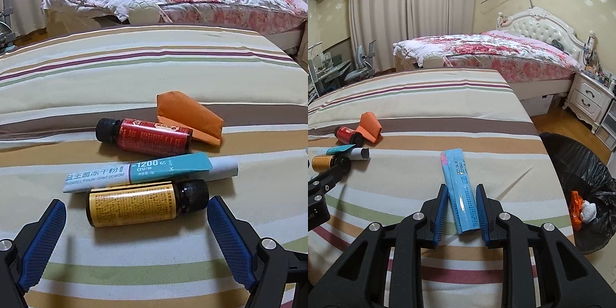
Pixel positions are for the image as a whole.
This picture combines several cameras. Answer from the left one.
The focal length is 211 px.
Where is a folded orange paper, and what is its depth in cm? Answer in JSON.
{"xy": [191, 115], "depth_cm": 16.3}
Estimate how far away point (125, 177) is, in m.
0.13
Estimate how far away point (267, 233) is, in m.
0.11
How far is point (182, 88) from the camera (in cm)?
21.2
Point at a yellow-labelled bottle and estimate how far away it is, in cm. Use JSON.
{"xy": [133, 205], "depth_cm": 11.2}
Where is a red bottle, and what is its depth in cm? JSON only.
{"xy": [147, 136], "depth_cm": 14.5}
